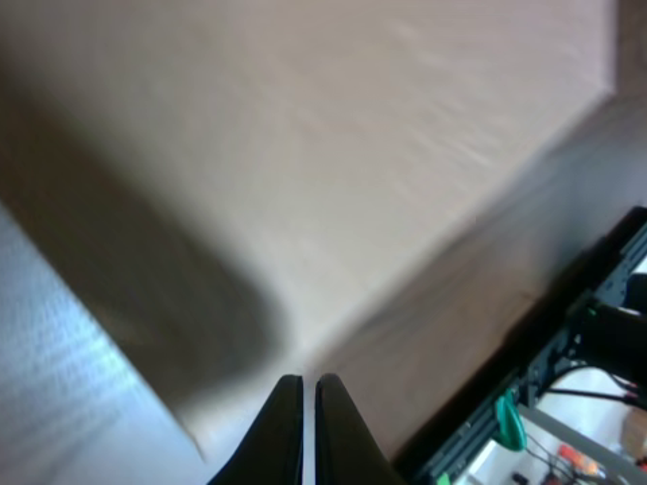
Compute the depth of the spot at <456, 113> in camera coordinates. ~289 millimeters
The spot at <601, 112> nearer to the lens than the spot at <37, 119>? nope
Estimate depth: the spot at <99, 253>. ~173 millimeters
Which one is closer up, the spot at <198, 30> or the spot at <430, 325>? the spot at <198, 30>
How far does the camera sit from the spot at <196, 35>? ~173 millimeters
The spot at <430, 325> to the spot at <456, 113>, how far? ~155 millimeters
